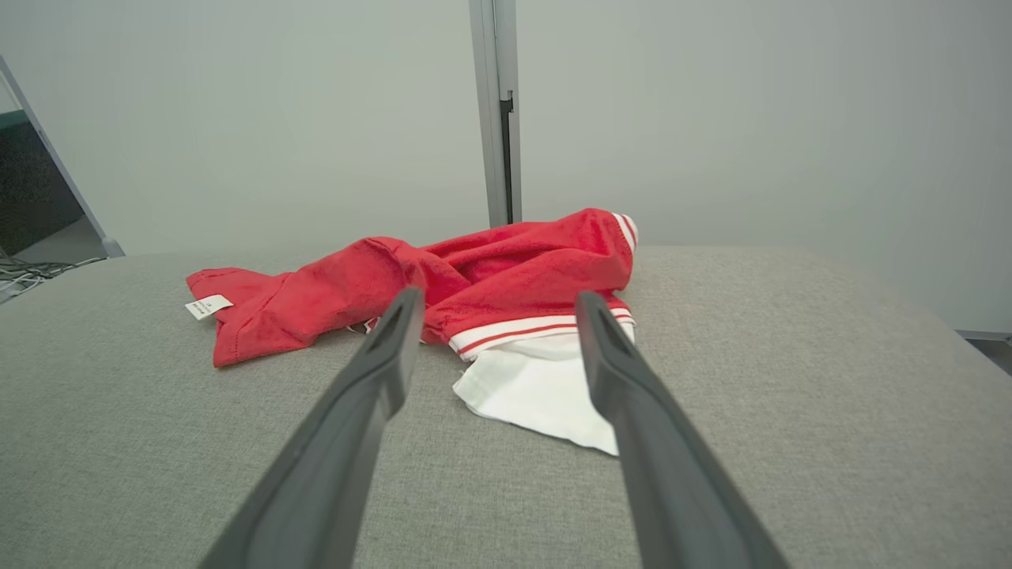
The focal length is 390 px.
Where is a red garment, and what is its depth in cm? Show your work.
Location: (500, 277)
Opposite edges: (218, 325), (630, 271)
Apparent size = sqrt((630 - 218)^2 + (325 - 271)^2) = 416 px
Real size: about 34.0 cm
Distance = focal length * real size / apparent size = 390 * 34.0 / 416 = 31.9 cm
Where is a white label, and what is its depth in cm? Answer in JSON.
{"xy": [209, 305], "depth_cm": 34.6}
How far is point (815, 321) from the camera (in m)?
0.314
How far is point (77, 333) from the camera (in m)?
0.360
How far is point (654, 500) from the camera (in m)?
0.062
